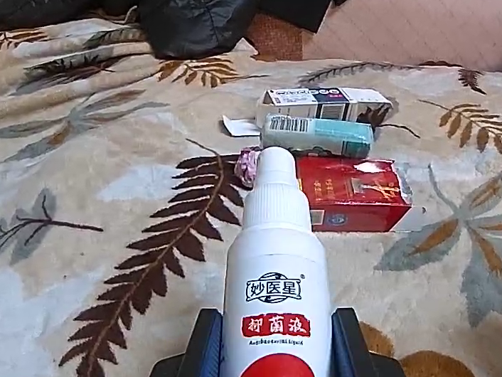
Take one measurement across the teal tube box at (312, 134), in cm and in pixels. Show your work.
Physical size ≈ 7.7 cm
Endpoints: (261, 129), (373, 141)
Size in the image = √((373 - 261)² + (141 - 129)²) = 113 px
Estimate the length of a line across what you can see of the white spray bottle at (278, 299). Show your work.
Physical size ≈ 2.8 cm
Endpoints: (225, 299), (330, 299)
Size in the image = 330 - 225 = 105 px
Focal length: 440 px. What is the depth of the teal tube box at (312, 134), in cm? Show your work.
Distance from the camera = focal length · physical size / size in the image = 440 · 7.7 / 113 = 30.0 cm
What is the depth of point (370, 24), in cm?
61.9
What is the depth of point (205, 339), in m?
0.103
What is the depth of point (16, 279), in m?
0.212
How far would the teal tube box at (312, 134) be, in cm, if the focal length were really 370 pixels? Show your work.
Distance from the camera = focal length · physical size / size in the image = 370 · 7.7 / 113 = 25.2 cm
